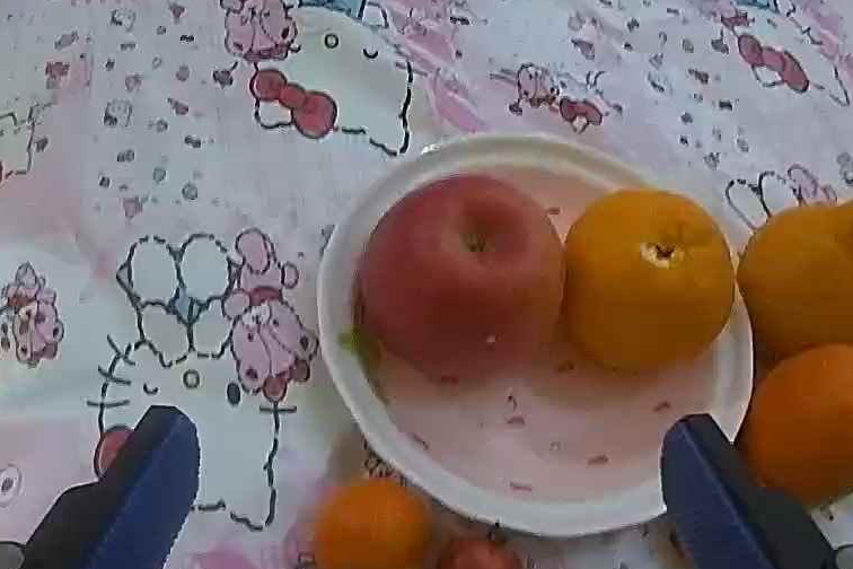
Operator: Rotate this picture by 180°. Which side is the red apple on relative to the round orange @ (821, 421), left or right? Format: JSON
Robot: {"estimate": "right"}
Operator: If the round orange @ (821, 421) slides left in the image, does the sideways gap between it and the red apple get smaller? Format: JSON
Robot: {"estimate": "yes"}
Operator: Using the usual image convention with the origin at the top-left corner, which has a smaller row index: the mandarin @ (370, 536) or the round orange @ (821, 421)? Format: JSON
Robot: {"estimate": "the round orange"}
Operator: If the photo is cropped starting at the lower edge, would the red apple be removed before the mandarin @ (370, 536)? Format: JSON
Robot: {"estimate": "no"}
